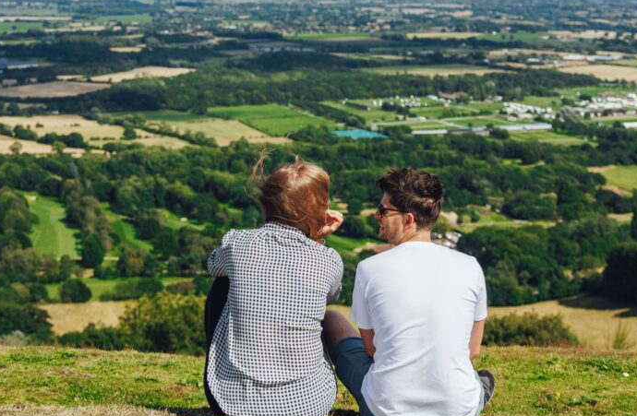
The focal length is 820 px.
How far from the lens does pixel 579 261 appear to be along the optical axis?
51833mm

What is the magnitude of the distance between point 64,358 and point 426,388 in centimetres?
820

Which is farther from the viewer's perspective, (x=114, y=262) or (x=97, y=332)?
(x=114, y=262)

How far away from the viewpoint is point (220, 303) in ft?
22.5

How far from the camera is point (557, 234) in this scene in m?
57.5

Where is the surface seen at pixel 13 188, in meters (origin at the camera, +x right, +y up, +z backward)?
(-25.02, 1.59, -66.63)

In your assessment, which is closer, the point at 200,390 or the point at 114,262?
the point at 200,390

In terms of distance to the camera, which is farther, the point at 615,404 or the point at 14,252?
the point at 14,252

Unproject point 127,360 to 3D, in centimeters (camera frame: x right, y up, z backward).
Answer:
(-302, -241, -1288)

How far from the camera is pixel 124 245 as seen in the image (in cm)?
5185

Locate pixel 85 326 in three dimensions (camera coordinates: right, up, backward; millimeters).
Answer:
(-10138, -5140, -35374)

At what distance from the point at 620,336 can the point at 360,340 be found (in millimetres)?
15614

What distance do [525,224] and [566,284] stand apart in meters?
18.7

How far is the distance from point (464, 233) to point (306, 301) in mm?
52477

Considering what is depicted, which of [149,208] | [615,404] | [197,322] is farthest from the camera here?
[149,208]

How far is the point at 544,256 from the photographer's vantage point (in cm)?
5228

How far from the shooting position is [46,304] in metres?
39.8

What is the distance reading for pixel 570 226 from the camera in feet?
198

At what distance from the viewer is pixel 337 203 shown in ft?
216

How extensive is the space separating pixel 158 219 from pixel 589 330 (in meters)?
33.5

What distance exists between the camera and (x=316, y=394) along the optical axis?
667 cm

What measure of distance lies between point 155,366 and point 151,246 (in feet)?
136

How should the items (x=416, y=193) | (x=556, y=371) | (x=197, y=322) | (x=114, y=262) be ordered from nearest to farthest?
(x=416, y=193), (x=556, y=371), (x=197, y=322), (x=114, y=262)
